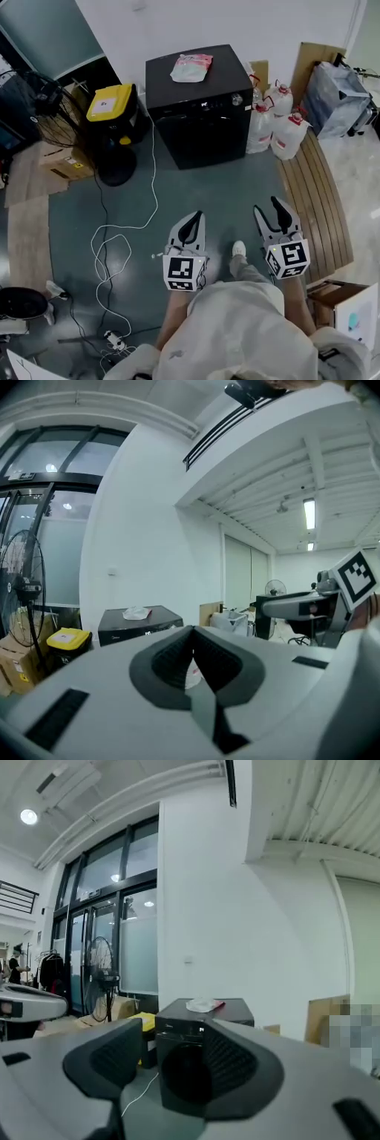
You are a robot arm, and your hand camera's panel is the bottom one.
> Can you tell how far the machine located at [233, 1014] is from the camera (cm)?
approx. 77.4 centimetres
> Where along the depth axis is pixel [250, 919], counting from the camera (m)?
approx. 1.445 metres
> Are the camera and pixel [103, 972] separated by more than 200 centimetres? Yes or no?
no
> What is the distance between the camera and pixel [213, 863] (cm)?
approx. 159.7 centimetres
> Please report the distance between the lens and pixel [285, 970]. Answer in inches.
approx. 51.6 inches
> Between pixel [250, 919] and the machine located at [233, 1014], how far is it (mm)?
approx. 1059 millimetres
